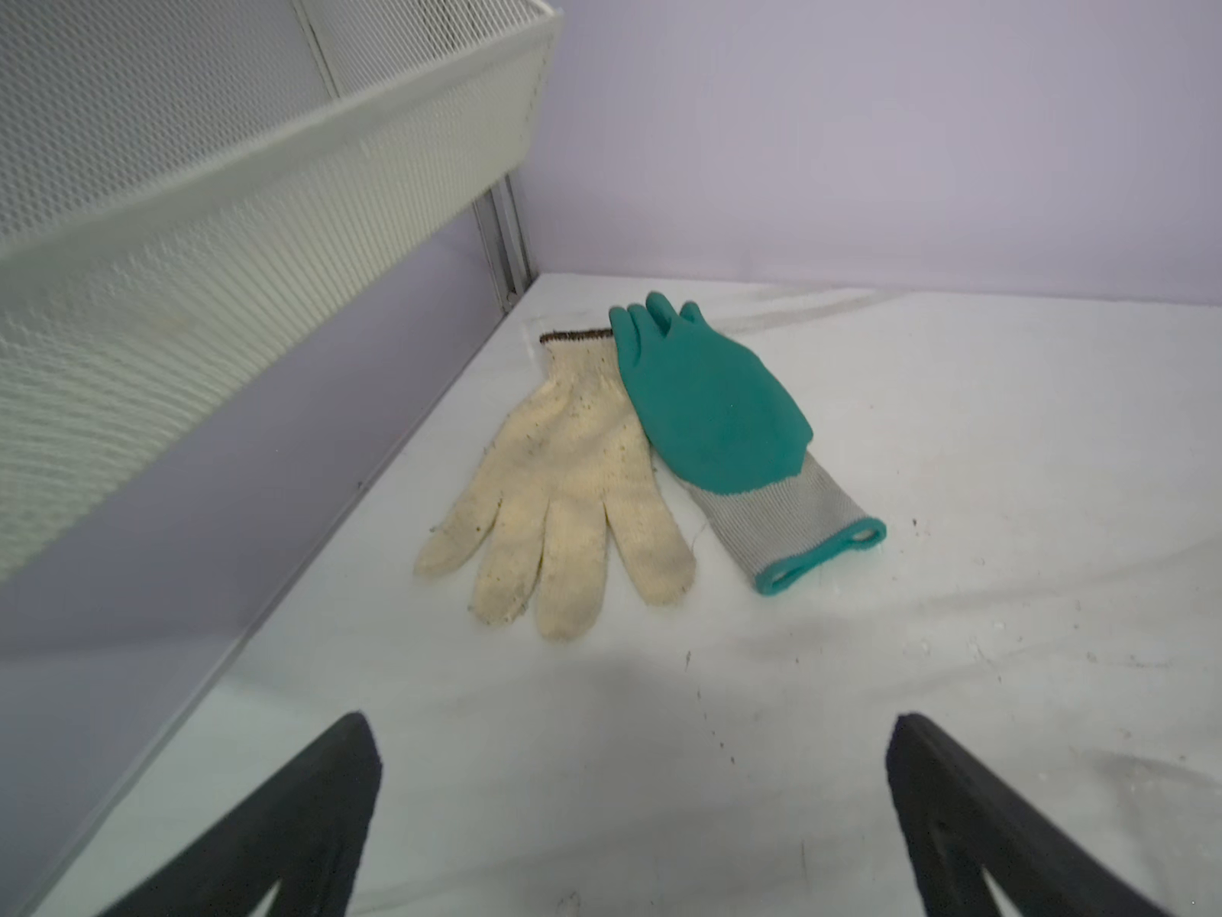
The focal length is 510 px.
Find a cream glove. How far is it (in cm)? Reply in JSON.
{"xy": [560, 492], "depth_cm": 27.4}
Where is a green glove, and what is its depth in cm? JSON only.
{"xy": [712, 404], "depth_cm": 27.8}
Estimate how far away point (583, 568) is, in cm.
24.2
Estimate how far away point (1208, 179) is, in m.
0.328
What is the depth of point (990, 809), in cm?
7.0
